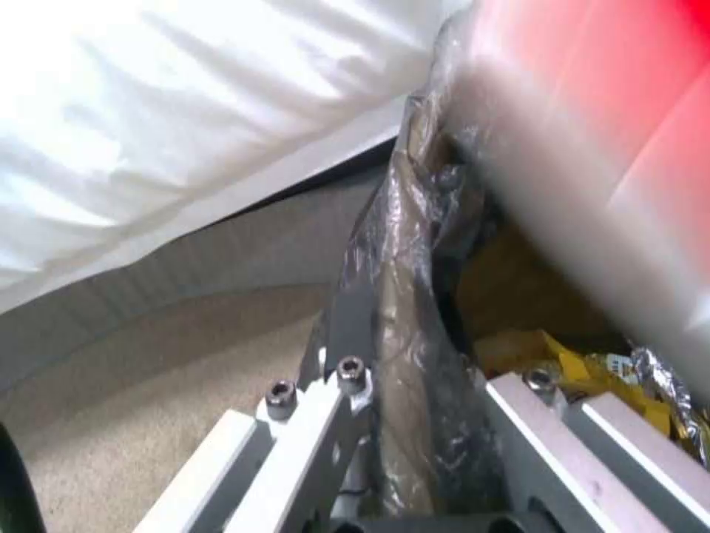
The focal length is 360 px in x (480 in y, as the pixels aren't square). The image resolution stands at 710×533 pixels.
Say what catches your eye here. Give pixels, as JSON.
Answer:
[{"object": "yellow wrapper", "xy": [584, 371]}]

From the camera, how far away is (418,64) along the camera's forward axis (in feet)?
1.19

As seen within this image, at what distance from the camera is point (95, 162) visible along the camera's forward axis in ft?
1.14

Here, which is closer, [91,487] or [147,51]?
[147,51]

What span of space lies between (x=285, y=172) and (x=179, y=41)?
0.459 feet

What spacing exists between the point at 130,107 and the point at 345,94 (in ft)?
0.66

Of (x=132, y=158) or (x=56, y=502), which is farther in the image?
(x=56, y=502)

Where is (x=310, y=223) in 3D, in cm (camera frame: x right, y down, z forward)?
(-6.6, -4.9, 55.8)

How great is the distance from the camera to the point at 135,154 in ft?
1.15

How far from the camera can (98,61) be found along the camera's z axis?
30.7 cm

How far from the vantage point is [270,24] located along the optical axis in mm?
318

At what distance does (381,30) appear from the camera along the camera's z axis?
1.106 ft

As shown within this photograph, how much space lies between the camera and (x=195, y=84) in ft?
1.08

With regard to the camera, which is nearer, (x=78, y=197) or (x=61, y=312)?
(x=78, y=197)

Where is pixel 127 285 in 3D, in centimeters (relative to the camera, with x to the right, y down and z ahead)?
(-40.4, 2.5, 64.5)

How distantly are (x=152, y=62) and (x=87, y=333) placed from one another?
0.55m

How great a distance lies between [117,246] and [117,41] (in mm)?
179

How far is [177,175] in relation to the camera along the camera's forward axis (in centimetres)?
37.4
